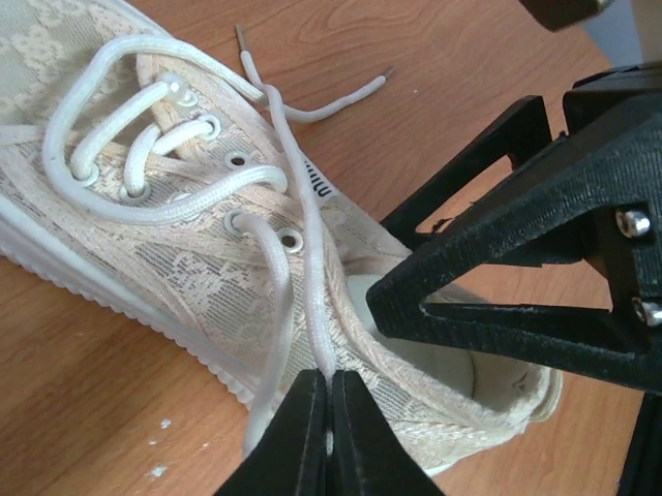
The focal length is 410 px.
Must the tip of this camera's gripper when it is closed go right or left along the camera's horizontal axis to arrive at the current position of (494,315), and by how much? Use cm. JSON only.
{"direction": "right", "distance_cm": 4.3}

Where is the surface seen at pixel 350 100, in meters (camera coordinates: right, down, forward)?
(0.013, -0.086, 0.232)

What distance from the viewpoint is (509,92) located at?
31.1cm

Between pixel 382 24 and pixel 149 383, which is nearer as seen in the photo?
pixel 149 383

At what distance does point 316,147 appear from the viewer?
21.4 cm

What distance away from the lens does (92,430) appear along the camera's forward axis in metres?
0.14

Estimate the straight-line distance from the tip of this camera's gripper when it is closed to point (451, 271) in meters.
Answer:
0.04

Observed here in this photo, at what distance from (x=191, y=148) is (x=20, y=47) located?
0.195 ft

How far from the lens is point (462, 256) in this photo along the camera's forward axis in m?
0.10

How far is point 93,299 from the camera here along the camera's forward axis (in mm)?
140

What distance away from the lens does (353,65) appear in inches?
9.66

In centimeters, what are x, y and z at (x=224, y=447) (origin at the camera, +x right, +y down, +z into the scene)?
(-3.9, 7.5, 15.2)

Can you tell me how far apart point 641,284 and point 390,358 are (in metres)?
0.06

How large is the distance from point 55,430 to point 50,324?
35 mm

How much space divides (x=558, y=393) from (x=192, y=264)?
112 millimetres

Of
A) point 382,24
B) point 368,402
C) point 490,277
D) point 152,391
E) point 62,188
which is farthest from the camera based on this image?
point 382,24

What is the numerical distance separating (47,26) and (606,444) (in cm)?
33.5

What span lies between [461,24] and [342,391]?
1.065ft

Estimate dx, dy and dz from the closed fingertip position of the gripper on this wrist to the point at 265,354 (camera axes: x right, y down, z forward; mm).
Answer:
(-19, -4, 23)

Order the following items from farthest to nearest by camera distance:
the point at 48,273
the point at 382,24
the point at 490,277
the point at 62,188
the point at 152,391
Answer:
the point at 382,24 > the point at 490,277 > the point at 152,391 > the point at 48,273 > the point at 62,188

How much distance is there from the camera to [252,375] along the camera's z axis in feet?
0.41

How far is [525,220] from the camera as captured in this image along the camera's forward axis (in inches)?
3.46

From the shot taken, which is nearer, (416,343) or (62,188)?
(62,188)

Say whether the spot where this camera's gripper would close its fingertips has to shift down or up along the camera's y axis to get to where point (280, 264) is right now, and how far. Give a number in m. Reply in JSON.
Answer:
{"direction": "up", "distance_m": 0.031}

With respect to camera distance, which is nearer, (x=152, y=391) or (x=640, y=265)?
(x=640, y=265)

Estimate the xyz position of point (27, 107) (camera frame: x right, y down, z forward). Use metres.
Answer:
(-0.091, -0.043, 0.121)

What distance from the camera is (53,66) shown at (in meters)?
0.13
